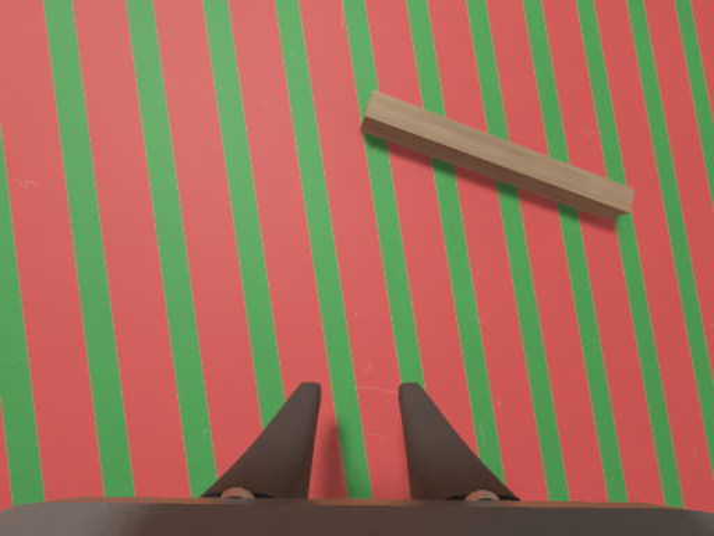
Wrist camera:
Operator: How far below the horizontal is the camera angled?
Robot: 80°
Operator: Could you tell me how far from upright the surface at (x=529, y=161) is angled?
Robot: 90°
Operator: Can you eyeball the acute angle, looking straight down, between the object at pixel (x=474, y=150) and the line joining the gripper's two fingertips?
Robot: 16°
